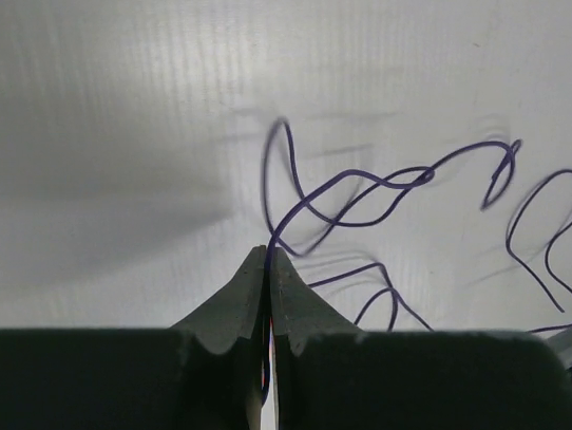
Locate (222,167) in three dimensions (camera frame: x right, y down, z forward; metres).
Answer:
(-0.025, -0.019, 0.161)

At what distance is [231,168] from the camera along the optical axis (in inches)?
6.42

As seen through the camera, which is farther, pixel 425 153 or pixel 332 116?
pixel 425 153

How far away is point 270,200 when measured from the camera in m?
0.176

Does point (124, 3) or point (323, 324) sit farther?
point (124, 3)

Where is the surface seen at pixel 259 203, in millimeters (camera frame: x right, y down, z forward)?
(-11, -5, 174)

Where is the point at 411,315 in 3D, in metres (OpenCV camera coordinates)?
(0.073, 0.059, 0.247)

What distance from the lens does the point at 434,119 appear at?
199mm

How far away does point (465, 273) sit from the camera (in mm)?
255

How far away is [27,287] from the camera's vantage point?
0.145 meters

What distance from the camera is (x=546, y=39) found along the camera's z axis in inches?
8.38

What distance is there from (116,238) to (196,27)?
0.081m

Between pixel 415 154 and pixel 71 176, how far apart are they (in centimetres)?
15.1

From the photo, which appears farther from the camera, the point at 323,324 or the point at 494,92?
the point at 494,92

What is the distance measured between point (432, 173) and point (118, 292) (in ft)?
0.516

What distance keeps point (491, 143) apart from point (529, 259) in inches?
4.08

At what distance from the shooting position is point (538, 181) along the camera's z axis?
253 mm

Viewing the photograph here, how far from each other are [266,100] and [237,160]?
0.083 feet

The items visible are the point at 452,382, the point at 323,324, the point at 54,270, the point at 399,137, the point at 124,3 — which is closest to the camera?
the point at 452,382

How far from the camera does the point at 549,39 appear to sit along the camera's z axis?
0.214 metres

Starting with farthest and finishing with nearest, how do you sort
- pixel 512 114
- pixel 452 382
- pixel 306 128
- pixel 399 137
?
pixel 512 114
pixel 399 137
pixel 306 128
pixel 452 382

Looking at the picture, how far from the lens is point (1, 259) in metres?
0.138
